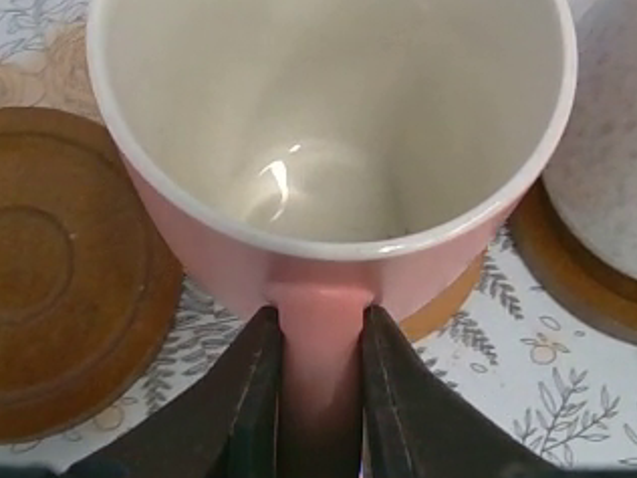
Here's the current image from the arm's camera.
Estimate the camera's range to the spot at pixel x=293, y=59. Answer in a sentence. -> The scene depth at the spot at pixel x=293, y=59 is 7.4 inches.
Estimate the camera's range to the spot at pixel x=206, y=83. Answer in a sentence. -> The scene depth at the spot at pixel x=206, y=83 is 6.8 inches.
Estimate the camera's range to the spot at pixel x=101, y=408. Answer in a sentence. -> The scene depth at the spot at pixel x=101, y=408 is 9.4 inches.
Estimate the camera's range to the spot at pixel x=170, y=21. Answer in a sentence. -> The scene depth at the spot at pixel x=170, y=21 is 6.0 inches.
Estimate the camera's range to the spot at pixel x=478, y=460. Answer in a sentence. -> The scene depth at the spot at pixel x=478, y=460 is 3.1 inches.
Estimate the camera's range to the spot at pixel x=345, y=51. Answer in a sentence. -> The scene depth at the spot at pixel x=345, y=51 is 7.3 inches.
